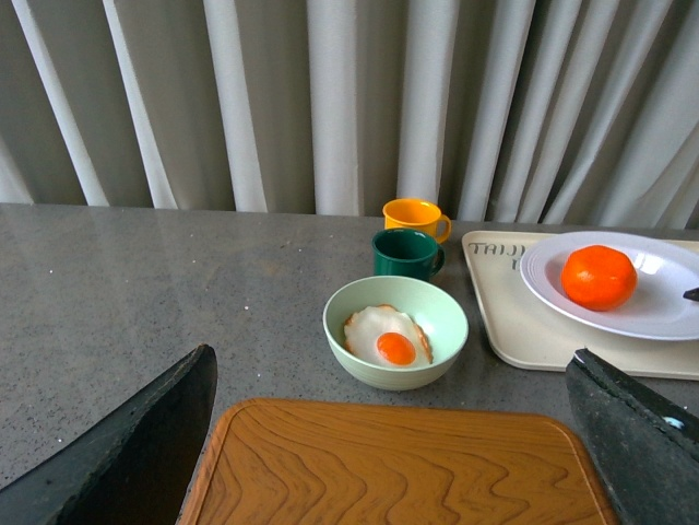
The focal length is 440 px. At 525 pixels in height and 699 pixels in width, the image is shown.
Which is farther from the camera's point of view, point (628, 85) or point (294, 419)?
point (628, 85)

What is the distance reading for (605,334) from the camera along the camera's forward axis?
1.526 ft

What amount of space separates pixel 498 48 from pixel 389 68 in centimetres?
14.2

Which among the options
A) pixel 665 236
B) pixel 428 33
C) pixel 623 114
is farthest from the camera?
pixel 665 236

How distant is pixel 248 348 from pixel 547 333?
1.039 feet

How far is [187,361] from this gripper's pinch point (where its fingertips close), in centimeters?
4.4

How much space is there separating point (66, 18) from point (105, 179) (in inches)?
8.90

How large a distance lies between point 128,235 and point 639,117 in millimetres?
751

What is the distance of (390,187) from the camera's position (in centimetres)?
70.8

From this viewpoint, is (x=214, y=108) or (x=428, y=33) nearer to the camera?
(x=428, y=33)

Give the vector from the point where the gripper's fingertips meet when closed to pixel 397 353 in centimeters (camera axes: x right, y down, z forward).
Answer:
(3.6, 5.7, 30.0)

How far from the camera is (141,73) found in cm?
56.8

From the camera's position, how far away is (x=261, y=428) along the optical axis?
13.67 inches

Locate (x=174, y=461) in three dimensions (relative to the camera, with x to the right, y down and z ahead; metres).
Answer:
(-0.033, 0.036, 0.081)

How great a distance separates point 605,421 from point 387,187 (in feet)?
2.103

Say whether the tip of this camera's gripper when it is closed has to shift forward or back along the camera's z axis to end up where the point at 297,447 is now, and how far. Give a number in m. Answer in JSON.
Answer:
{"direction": "forward", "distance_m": 0.231}

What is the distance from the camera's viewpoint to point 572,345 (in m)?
0.452

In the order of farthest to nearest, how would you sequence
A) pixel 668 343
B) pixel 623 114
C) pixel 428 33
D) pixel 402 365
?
pixel 623 114, pixel 428 33, pixel 668 343, pixel 402 365

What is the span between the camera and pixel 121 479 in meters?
0.066

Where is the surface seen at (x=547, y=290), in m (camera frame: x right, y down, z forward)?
(0.226, 0.024, 0.492)

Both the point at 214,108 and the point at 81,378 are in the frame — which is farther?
the point at 214,108

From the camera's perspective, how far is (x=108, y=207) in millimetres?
724

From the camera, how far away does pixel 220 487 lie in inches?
11.99

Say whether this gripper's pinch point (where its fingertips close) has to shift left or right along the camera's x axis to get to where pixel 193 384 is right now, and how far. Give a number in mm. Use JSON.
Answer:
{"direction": "left", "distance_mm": 40}

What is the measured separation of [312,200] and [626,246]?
46.1 cm

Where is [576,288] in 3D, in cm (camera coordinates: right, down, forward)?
(25.4, 2.1, 48.3)

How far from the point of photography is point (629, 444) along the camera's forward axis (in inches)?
3.13
